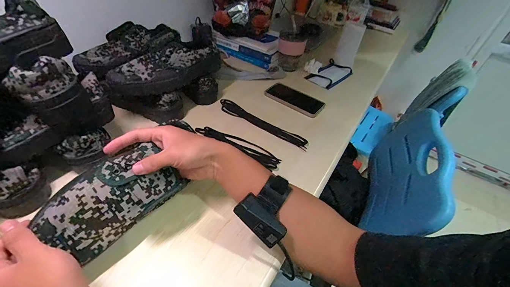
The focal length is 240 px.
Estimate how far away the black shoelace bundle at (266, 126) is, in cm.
55.9
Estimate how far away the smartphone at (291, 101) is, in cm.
64.8
